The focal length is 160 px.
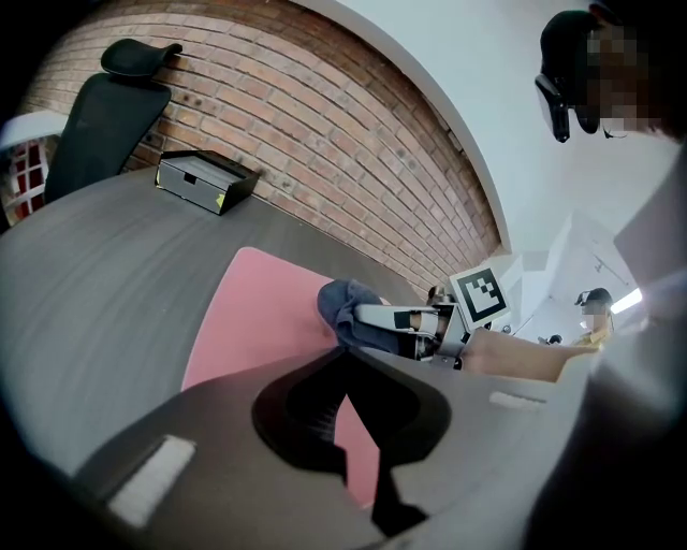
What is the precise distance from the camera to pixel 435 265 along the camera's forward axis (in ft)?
3.149

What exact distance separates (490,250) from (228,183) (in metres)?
1.585

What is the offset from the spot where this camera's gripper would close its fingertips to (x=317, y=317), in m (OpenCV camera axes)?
(-0.058, 0.028, 0.166)

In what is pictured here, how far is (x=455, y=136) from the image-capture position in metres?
0.499

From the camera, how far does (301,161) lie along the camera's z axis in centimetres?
49.1

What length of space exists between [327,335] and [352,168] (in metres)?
0.569

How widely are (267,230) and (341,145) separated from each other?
15.59 inches

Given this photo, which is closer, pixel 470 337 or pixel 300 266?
pixel 470 337

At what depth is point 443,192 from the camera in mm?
674

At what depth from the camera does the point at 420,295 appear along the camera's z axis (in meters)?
1.107

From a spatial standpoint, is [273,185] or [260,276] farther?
[273,185]

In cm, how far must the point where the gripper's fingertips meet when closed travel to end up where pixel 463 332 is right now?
12.5

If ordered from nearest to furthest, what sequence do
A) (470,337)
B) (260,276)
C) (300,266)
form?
(470,337), (260,276), (300,266)

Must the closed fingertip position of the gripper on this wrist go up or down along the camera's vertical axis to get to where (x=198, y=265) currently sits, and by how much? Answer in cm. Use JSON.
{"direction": "up", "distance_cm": 6.1}

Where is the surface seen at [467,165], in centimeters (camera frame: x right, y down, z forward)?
(60.2, -52.1, 60.6)

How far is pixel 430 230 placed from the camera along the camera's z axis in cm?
78.7

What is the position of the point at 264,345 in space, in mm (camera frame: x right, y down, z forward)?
(-101, 93, 179)

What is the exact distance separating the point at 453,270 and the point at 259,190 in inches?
48.64

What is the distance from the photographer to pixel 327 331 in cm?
26.5

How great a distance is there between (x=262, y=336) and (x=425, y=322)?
0.662 feet

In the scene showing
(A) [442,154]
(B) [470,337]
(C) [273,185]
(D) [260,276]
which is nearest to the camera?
(B) [470,337]

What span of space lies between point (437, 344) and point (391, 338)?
0.056 metres

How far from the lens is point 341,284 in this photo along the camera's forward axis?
0.782ft

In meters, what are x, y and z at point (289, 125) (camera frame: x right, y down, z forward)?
(-0.186, -0.481, 0.411)

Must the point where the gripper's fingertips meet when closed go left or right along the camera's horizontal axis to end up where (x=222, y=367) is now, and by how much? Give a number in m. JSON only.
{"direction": "left", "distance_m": 0.134}

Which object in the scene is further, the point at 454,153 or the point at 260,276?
the point at 454,153

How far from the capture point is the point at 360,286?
238 millimetres
